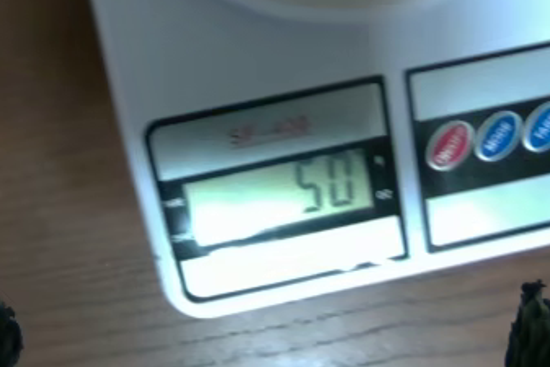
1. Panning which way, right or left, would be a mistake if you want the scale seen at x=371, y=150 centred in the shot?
left
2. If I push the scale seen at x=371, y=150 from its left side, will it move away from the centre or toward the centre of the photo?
away from the centre
